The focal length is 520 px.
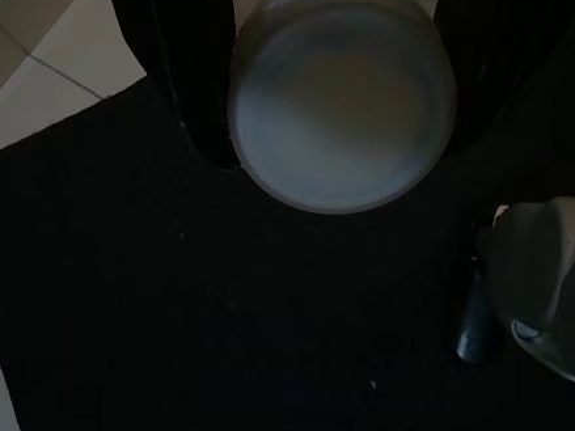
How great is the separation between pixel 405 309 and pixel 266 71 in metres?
0.501

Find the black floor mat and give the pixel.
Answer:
(193, 355)

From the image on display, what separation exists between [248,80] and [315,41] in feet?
0.037

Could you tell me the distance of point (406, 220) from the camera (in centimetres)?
57.7

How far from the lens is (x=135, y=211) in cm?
61.6

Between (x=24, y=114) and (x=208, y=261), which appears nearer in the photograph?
(x=208, y=261)

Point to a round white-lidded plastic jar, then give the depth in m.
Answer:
[338,100], 0.078 m

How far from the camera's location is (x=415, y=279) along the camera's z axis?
55.3 centimetres

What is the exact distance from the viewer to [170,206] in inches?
24.14

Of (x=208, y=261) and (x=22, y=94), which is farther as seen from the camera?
(x=22, y=94)

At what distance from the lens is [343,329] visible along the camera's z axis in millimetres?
547

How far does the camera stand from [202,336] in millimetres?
565

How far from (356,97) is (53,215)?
0.629 meters

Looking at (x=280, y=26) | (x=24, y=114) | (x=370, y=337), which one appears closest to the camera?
(x=280, y=26)

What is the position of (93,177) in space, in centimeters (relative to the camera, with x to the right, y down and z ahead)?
(-23.9, -4.7, 63.8)

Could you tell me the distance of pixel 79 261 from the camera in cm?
61.0

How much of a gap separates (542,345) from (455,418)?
0.680 ft

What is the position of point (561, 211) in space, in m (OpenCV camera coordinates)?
(0.165, -0.002, 0.312)

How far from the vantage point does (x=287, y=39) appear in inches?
2.90
